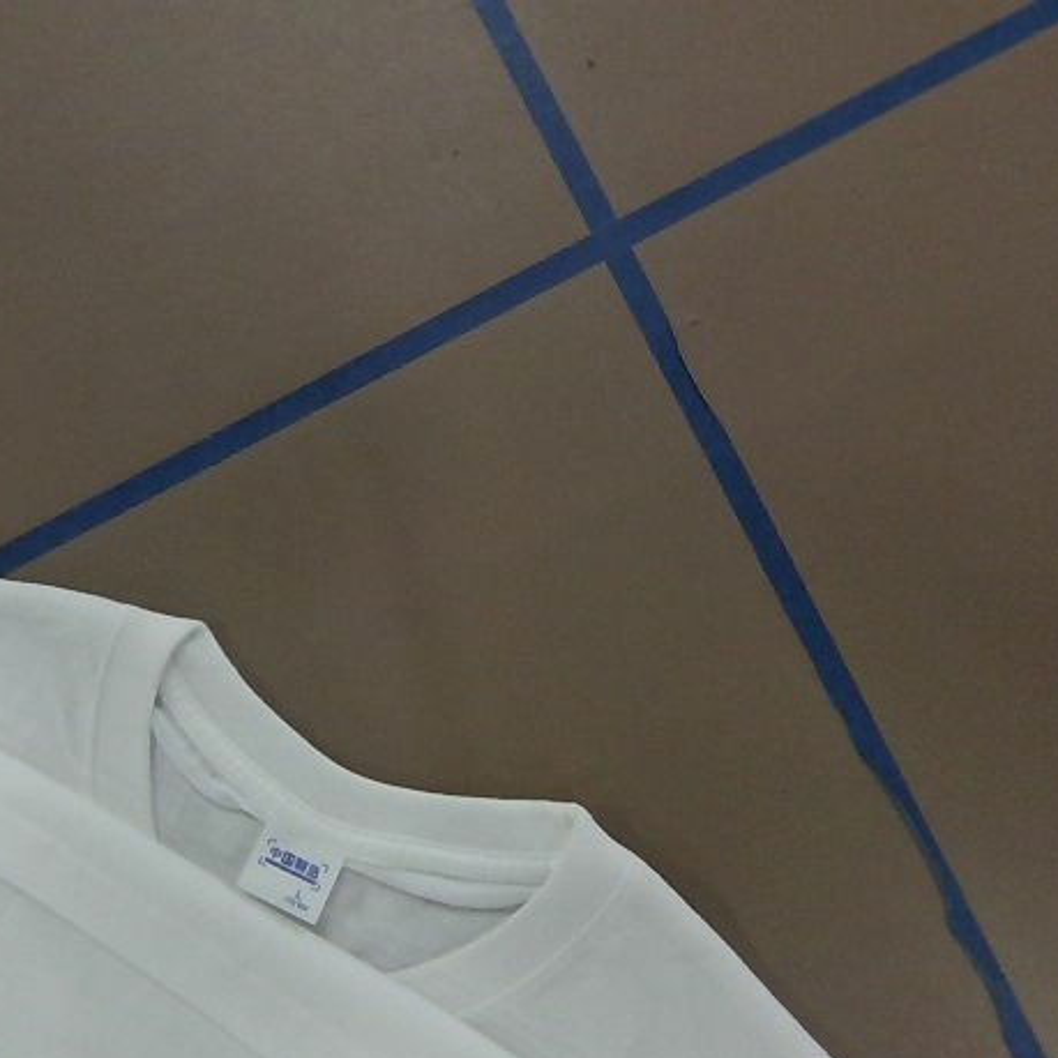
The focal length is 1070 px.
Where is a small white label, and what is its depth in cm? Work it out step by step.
Location: (291, 874)
Edge pixels: (253, 853), (329, 891)
Span in the image = sqrt((329 - 253)^2 + (891 - 853)^2) = 85 px
Real span: about 2.9 cm
Depth = focal length * real span / span in the image = 1070 * 2.9 / 85 = 36.5 cm
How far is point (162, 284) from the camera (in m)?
0.373
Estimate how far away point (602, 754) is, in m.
0.362
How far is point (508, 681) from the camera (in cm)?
36.4
